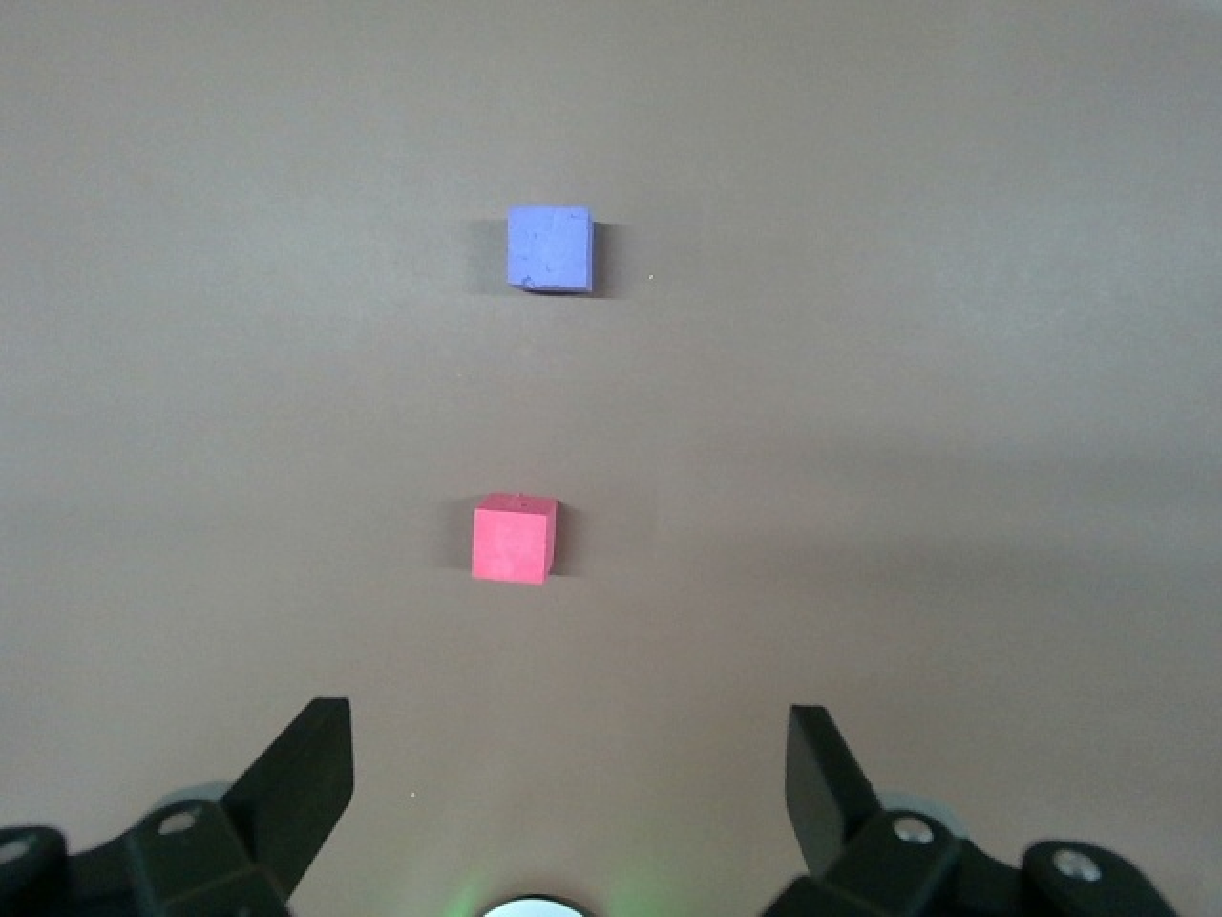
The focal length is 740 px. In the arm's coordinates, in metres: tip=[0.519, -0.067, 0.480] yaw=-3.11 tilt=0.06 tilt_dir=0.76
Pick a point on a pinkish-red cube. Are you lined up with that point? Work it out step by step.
Pinkish-red cube: at (516, 526)
Going straight down, the gripper lands at: (629, 467)
Offset right in the image ≈ -0.091 m
Offset up in the image ≈ -0.039 m
Image right, in the arm's axes = (cos(yaw), sin(yaw)) = (cos(-3.11), sin(-3.11)) = (-1.000, -0.032)
Image up, in the arm's axes = (-sin(yaw), cos(yaw)) = (0.032, -1.000)
Move = offset right * image right + offset up * image up = -0.091 * (-1.000, -0.032) + (-0.039) * (0.032, -1.000) = (0.090, 0.042) m
Goal = tip + move = (0.519, -0.067) + (0.090, 0.042) = (0.609, -0.025) m
Length of the move = sqrt(0.090^2 + 0.042^2) = 0.099 m
Lined up (within 0.02 m)? 0.099 >= 0.02, so no
